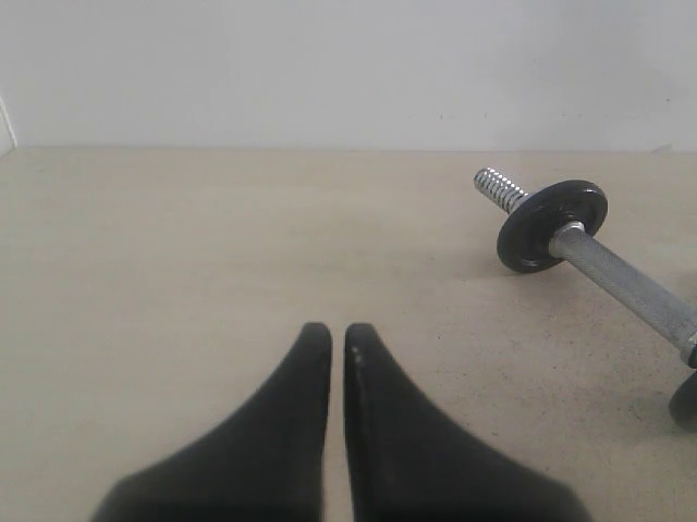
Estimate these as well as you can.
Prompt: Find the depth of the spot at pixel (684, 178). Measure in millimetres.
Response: 600 millimetres

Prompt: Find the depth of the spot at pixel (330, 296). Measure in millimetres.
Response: 434 millimetres

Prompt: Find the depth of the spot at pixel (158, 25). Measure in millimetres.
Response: 598 millimetres

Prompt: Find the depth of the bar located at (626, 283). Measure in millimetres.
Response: 357 millimetres

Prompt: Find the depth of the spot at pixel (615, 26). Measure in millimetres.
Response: 583 millimetres

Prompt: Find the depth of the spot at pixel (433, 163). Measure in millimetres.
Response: 652 millimetres

